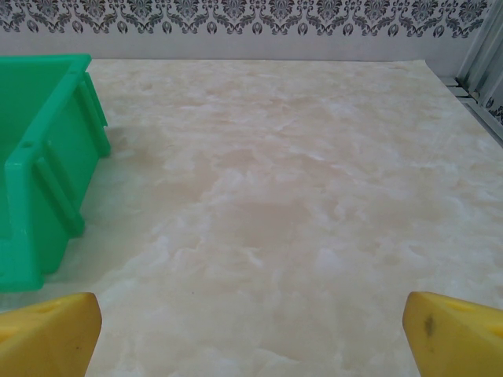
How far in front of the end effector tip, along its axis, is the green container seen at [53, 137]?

11.2 centimeters

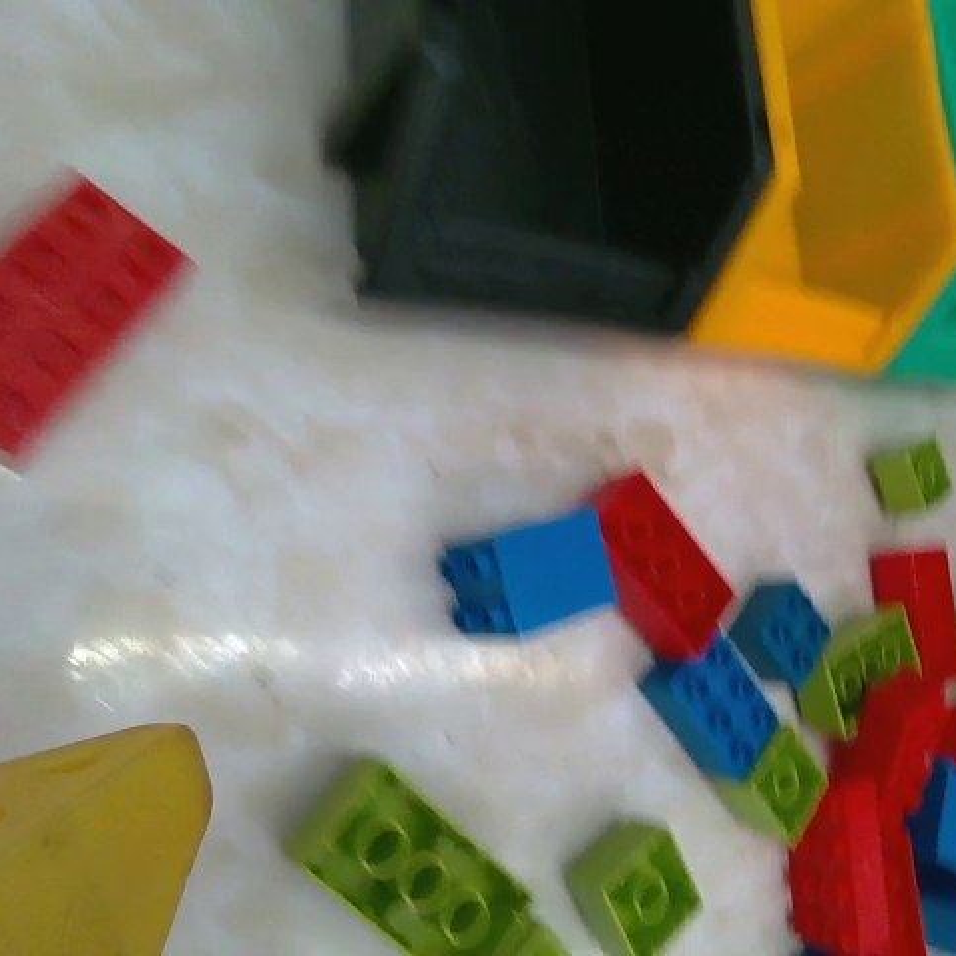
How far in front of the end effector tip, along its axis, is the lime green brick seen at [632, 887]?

9.4 centimeters

